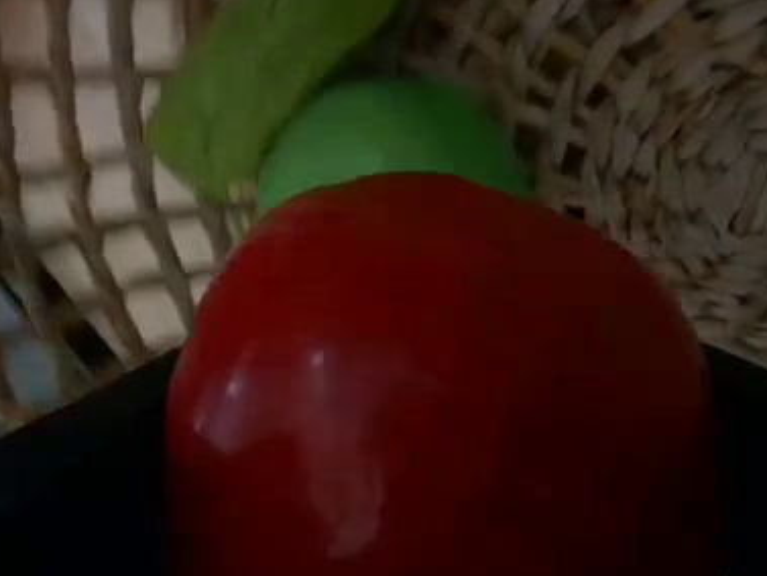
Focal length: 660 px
Q1. If you read the image row by row starting at the bottom edge, which of the red fruit at (440, 434) or the green fruit at (377, 127) comes up first?
A1. The red fruit

Q2. At a constant speed, which of the red fruit at (440, 434) or the green fruit at (377, 127) would the camera reach sooner if heading straight for it?
A2. The red fruit

Q3. If you ran a tape measure from the lens to each object, which of the green fruit at (377, 127) or the red fruit at (440, 434) would give the smaller reading?
A3. The red fruit

